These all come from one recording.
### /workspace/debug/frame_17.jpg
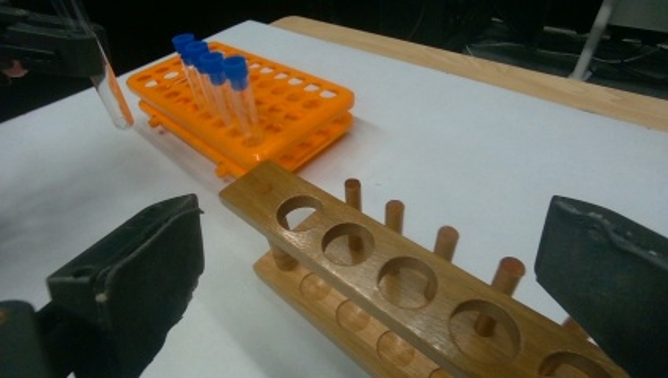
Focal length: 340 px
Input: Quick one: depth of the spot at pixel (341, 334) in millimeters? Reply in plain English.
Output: Around 190mm.
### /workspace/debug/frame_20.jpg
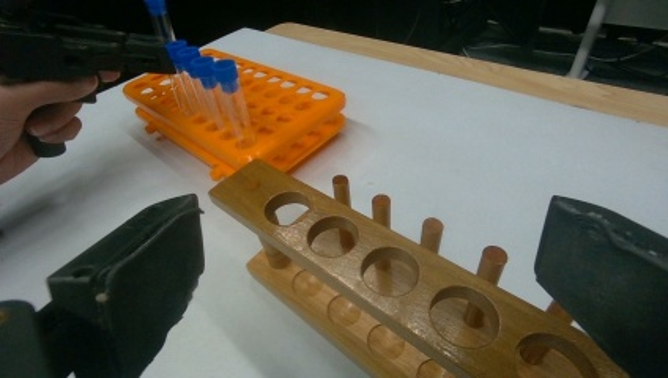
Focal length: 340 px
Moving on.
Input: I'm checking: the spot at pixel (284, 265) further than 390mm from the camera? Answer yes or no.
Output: no
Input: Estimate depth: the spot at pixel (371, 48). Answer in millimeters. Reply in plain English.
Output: 545mm or so.
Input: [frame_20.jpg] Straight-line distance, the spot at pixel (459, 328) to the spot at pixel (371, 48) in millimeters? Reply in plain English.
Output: ~470mm
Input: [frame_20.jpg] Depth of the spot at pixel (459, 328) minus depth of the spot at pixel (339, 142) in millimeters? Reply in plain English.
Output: Estimated -160mm.
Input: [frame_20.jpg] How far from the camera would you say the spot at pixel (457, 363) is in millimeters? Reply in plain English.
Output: The depth is 109mm.
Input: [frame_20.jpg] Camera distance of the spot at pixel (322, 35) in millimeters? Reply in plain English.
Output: I'd say 611mm.
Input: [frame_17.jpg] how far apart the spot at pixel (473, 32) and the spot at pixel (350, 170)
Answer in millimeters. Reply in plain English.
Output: Best guess: 1922mm.
